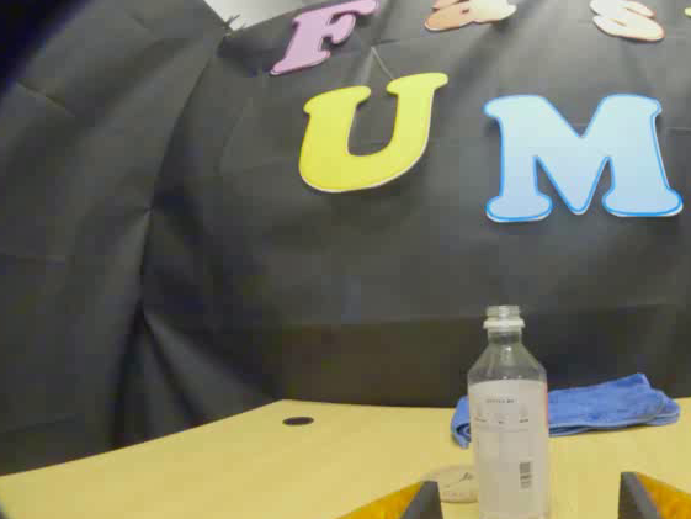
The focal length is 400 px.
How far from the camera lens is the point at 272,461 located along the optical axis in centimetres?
48.5

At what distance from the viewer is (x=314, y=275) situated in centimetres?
82.6

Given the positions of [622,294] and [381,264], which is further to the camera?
[381,264]

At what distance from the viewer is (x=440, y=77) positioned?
797 mm

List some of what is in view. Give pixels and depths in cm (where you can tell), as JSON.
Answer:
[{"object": "table", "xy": [223, 477], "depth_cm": 42.4}, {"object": "water bottle", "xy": [509, 430]}]

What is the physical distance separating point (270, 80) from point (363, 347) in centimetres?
87.1

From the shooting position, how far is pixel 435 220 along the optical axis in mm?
728

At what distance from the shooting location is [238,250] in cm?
92.7

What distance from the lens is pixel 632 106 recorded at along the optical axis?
594mm

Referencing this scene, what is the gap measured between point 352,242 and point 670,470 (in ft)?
2.280

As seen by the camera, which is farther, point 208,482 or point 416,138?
point 416,138

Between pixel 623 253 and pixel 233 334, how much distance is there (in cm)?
85.6

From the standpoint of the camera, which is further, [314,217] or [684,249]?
[314,217]

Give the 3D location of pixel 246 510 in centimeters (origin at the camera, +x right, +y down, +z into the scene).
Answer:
(-13.8, 27.4, 33.1)

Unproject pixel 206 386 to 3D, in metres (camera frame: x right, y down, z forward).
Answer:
(-0.387, 0.331, 0.933)

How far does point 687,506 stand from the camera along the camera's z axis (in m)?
0.061

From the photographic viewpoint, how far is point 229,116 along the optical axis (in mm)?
1062

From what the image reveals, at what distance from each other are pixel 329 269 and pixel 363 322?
14.3cm
